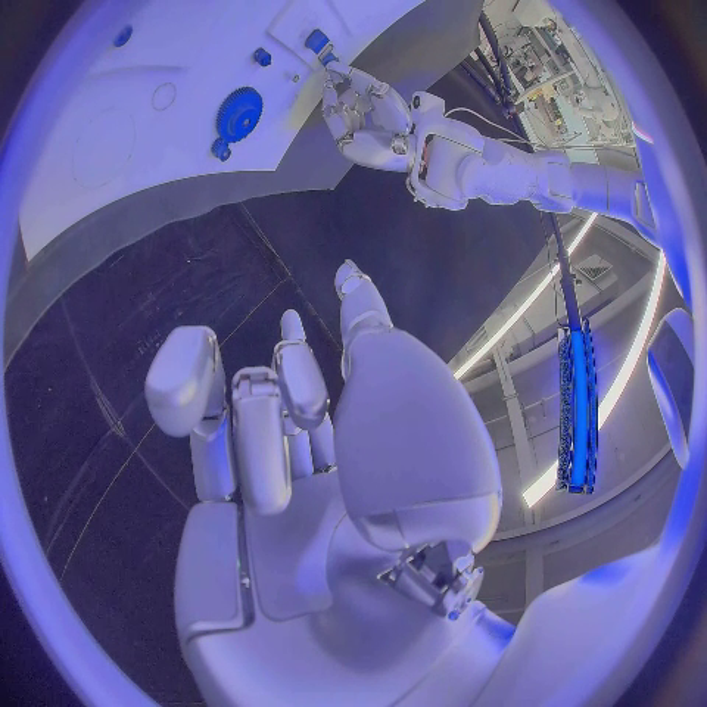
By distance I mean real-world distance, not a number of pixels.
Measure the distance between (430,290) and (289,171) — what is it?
89.5 centimetres

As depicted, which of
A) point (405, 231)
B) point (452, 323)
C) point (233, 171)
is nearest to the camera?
point (233, 171)

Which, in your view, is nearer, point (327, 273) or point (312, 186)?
point (312, 186)

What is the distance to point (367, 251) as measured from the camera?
92.1 cm

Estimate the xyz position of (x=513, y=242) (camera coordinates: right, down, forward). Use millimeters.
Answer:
(1102, -585, 960)

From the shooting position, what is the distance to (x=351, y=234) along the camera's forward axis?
0.89 metres

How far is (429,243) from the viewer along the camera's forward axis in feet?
3.07

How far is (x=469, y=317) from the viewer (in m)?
1.11

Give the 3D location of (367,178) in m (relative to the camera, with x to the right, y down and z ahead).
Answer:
(0.097, -0.640, 0.780)

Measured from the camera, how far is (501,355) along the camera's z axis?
2224 mm

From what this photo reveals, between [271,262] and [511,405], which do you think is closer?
[271,262]

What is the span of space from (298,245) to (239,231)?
281mm

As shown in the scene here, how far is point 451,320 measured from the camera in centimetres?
109.9

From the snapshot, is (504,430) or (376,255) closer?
(376,255)

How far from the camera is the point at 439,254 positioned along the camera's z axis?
96.0 centimetres

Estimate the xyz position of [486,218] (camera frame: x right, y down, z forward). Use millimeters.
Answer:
(833, -639, 905)

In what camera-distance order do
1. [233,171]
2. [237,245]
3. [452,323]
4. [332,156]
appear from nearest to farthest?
[233,171] → [332,156] → [237,245] → [452,323]

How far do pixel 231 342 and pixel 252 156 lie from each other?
1.776ft

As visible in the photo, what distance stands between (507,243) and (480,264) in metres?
0.27

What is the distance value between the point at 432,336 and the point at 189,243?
1273 millimetres

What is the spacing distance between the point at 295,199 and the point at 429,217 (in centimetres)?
67.2

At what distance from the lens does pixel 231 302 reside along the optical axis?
2.230 feet

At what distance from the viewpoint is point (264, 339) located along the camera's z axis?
73.6 centimetres
